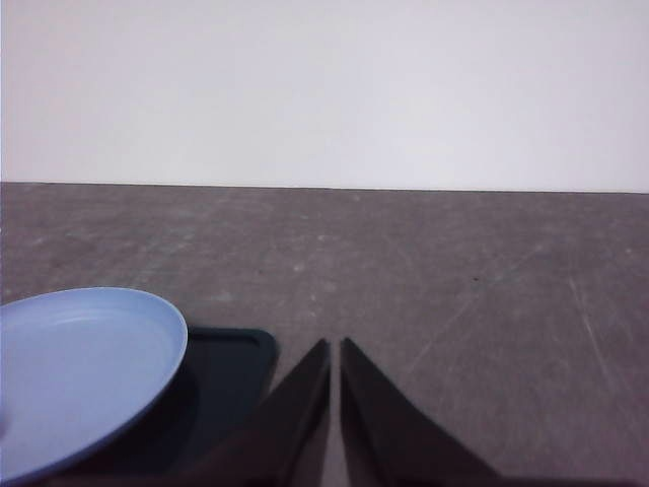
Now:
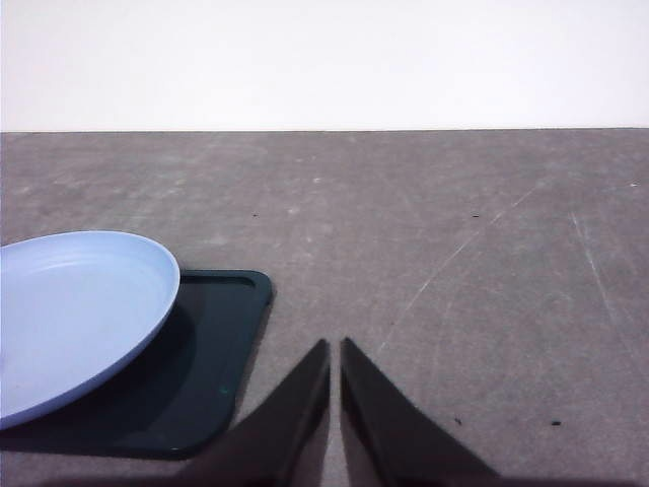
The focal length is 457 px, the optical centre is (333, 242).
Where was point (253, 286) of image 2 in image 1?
[257, 345]
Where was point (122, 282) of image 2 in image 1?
[130, 338]
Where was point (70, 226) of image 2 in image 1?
[81, 279]
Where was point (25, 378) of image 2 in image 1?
[33, 435]
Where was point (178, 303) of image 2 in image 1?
[186, 361]
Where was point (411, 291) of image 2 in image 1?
[412, 354]
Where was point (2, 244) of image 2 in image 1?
[12, 298]
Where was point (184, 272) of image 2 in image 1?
[191, 329]
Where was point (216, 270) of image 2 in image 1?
[222, 328]
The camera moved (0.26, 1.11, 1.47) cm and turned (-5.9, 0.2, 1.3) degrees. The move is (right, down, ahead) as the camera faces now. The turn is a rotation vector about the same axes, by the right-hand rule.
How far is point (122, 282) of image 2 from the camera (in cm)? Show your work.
Same point in image 1: (130, 338)
Lens distortion: small
Without the rotation = (130, 338) rotated by (5.9, -0.2, -1.3) degrees = (133, 294)
Shift in y = 294 - 282 = 12 px
Pixels from centre = 294 - 242 = 52 px
Depth = (focal length * move down - pixels from centre * move ahead) / shift = (457 * 1.11 - 52 * 1.47) / 12 = (507.27 - 76.44) / 12 = 430.83 / 12 = 35.9 cm
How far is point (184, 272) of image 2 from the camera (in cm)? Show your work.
Same point in image 1: (191, 329)
Lens distortion: small
Without the rotation = (191, 329) rotated by (5.9, -0.2, -1.3) degrees = (193, 284)
Shift in y = 284 - 272 = 12 px
Pixels from centre = 284 - 242 = 42 px
Depth = (focal length * move down - pixels from centre * move ahead) / shift = (457 * 1.11 - 42 * 1.47) / 12 = (507.27 - 61.74) / 12 = 445.53 / 12 = 37.1 cm
